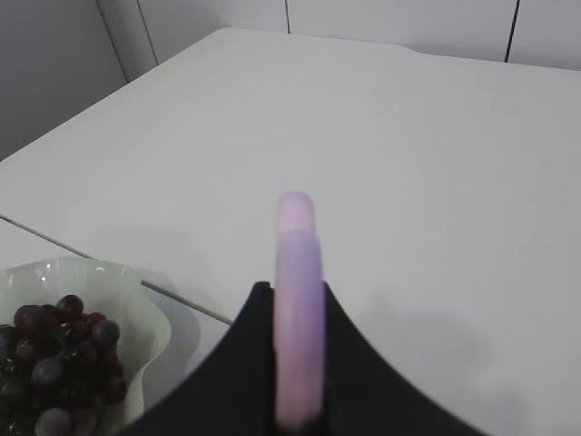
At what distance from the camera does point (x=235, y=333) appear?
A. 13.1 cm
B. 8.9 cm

B

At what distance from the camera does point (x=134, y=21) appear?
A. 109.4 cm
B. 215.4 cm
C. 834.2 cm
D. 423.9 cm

A

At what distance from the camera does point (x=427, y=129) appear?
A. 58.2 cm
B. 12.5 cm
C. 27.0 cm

A

